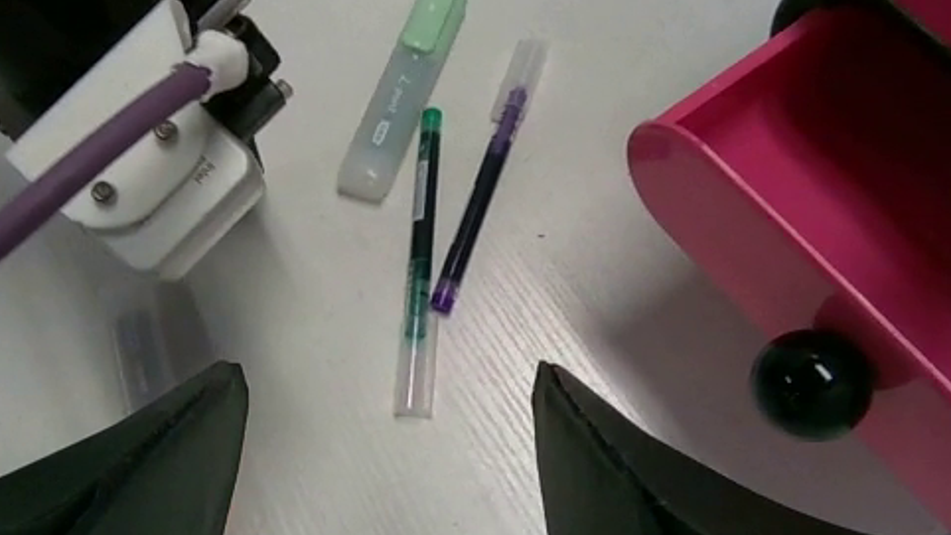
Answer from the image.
Prompt: Which is the far one, the black round knob near (811,382) or the marker near (531,52)?
A) the marker
B) the black round knob
Response: A)

Prompt: I'm curious how wide the black round knob near (811,382) is. Give it in centimeters.
Response: 3.0cm

